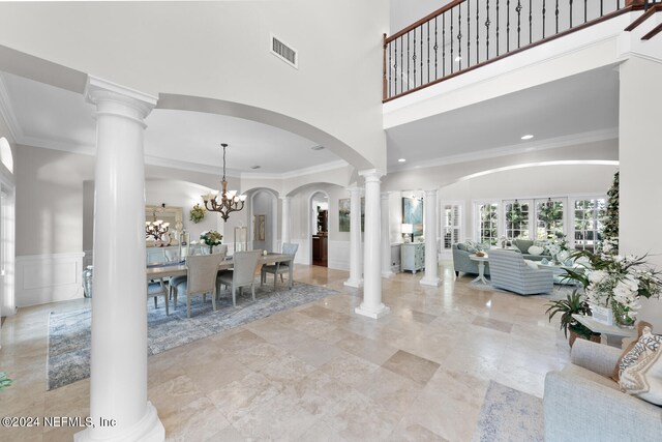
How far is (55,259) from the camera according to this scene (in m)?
4.43

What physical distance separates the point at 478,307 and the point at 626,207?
252 cm

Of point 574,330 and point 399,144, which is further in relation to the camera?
point 399,144

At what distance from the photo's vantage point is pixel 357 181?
5555 millimetres

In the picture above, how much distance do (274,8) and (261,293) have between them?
14.4ft

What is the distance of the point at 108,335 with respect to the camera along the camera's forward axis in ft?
4.86

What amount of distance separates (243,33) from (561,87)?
3.13 metres

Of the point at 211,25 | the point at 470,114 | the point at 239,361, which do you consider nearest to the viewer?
the point at 211,25

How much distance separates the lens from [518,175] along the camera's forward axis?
28.1 feet

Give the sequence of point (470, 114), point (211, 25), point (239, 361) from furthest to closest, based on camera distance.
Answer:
point (470, 114) > point (239, 361) > point (211, 25)

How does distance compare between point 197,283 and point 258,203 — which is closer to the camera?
point 197,283

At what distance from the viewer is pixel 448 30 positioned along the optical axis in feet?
17.9

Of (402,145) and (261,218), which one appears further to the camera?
(261,218)

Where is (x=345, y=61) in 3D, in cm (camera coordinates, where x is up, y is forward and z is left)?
(199, 322, -19)

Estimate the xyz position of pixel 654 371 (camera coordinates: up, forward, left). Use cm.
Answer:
(-71, 122, -153)

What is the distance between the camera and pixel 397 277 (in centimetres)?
648

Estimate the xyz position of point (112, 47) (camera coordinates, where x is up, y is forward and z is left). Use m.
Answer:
(1.00, 1.48, 1.26)

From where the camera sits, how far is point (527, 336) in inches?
122

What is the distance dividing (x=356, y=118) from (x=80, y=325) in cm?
458

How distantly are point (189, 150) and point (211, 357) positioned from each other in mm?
3971

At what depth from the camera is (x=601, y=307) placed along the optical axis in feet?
6.89

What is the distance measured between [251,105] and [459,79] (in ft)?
8.09

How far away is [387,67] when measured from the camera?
156 inches
